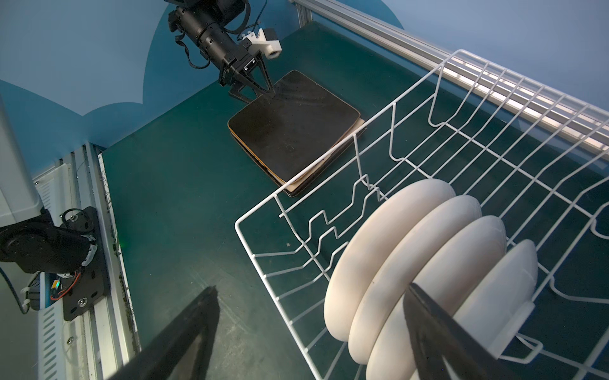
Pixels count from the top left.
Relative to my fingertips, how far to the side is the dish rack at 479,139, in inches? Right: 12.3 inches.
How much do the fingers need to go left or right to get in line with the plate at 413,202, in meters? Right: 0.089 meters.
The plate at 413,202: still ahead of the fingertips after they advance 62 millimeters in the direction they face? Yes.
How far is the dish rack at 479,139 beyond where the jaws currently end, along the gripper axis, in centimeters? Around 31.5 centimeters.
